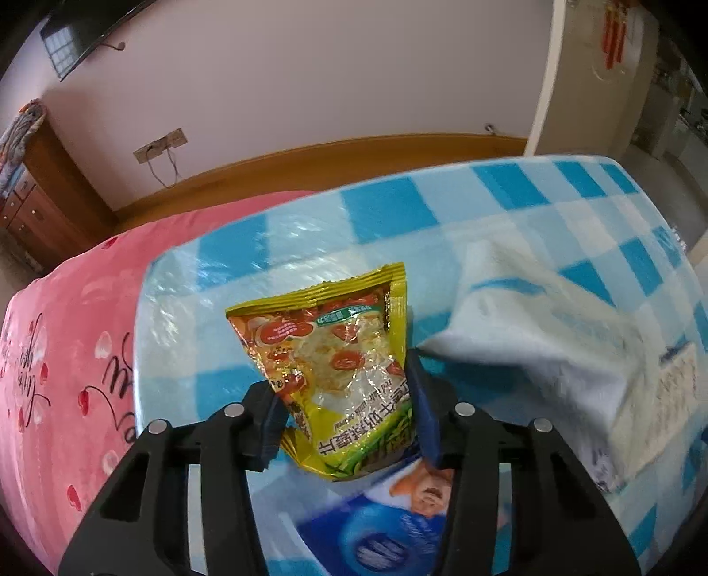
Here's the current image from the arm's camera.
Between the spot at (568,275) and the crinkly yellow snack bag seen at (336,363), the nearer to the camera turns out to be the crinkly yellow snack bag seen at (336,363).
The distance of the crinkly yellow snack bag seen at (336,363) from the spot at (280,370) is about 2.1 cm.
The distance between the lens and the spot at (460,377) is 12.1 cm.
The picture puts the spot at (455,440) at a depth of 6.5 cm.
Between the spot at (180,443) and the spot at (176,350), the one that comes first in depth is the spot at (180,443).
By my estimate, the spot at (280,370) is 9.5 cm from the camera.
